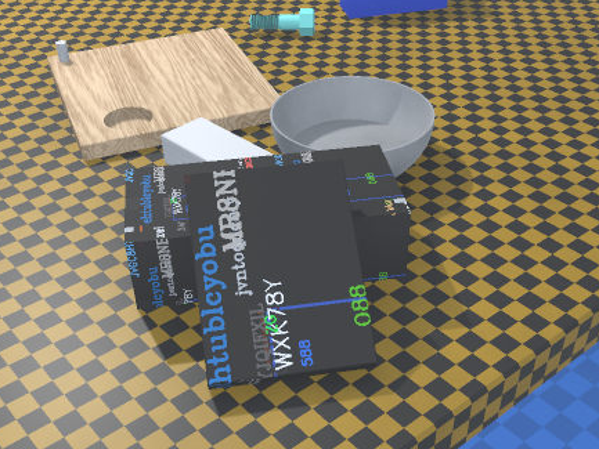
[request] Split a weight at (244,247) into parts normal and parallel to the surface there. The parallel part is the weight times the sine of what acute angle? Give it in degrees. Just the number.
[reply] 34
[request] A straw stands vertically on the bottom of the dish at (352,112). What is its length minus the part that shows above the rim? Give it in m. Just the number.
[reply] 0.026
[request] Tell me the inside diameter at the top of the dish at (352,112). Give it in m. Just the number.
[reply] 0.097
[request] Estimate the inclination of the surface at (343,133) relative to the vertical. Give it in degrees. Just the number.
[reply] 90
